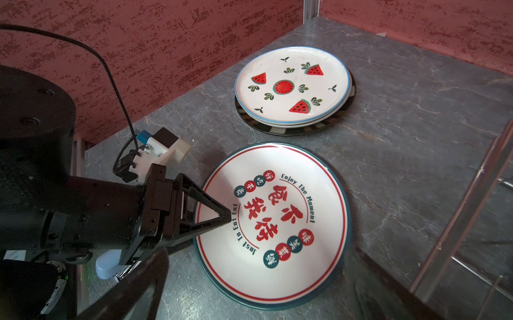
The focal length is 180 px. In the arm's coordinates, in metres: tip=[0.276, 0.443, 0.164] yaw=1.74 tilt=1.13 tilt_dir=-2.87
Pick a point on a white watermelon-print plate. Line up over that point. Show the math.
White watermelon-print plate: at (292, 84)
Going straight down, the gripper lands at: (276, 281)
Error right in the image ≈ 0.059 m
Error up in the image ≈ 0.293 m
Image right, in the arm's axes = (cos(yaw), sin(yaw)) = (cos(1.74), sin(1.74)) = (-0.168, 0.986)
Image up, in the arm's axes = (-sin(yaw), cos(yaw)) = (-0.986, -0.168)
Move = error right × image right + error up × image up = 0.059 × (-0.168, 0.986) + 0.293 × (-0.986, -0.168) = (-0.299, 0.009) m
Target = tip + move = (0.276, 0.443) + (-0.299, 0.009) = (-0.023, 0.452) m
Length of the move = √((-0.299)² + 0.009²) = 0.299 m
Lined up to begin with (within 0.02 m)? 0.299 ≥ 0.02, so no
